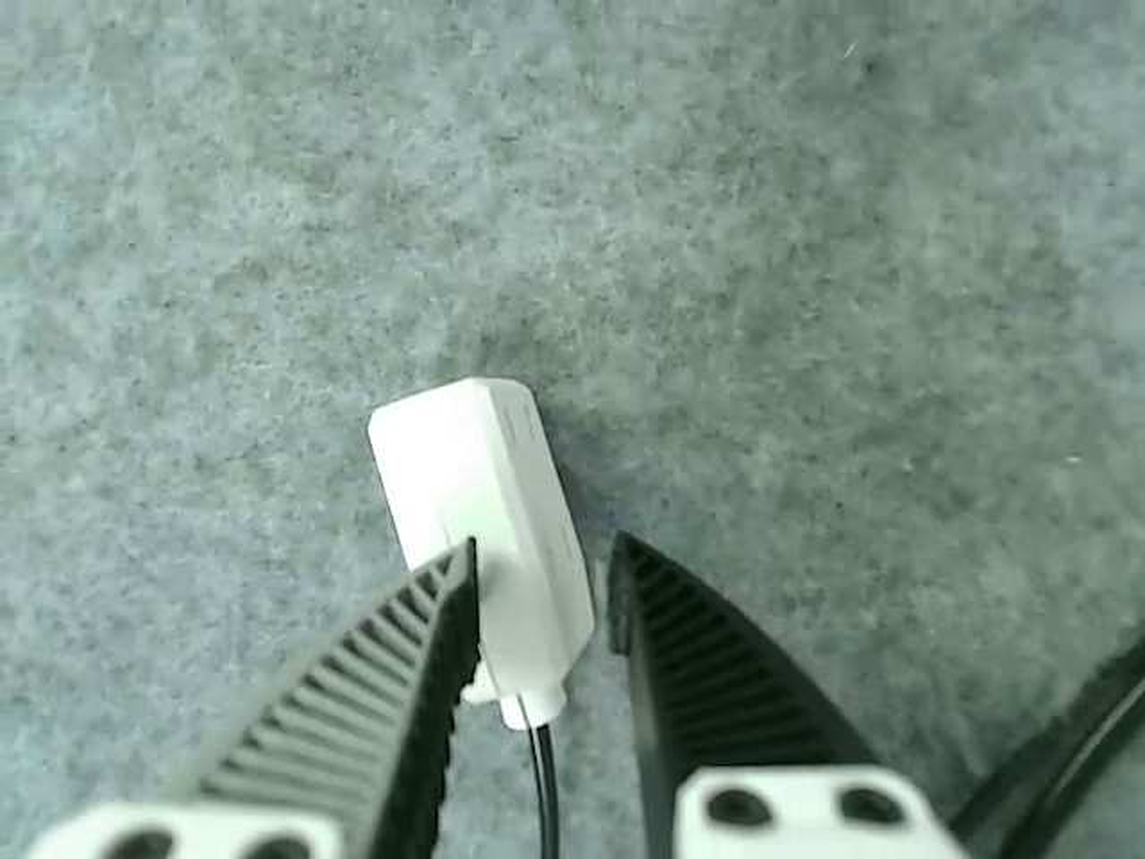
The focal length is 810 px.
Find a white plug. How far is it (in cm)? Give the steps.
Position in the image: (467, 469)
Opposite edges: (442, 386), (544, 724)
Span in pixels = sqrt((544 - 442)**2 + (724 - 386)**2) = 353 px
Actual span ~ 5.9 cm
Depth = focal length * actual span / span in pixels = 810 * 5.9 / 353 = 13.5 cm
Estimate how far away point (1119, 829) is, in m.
0.14
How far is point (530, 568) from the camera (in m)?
0.13
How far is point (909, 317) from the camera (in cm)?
14.8
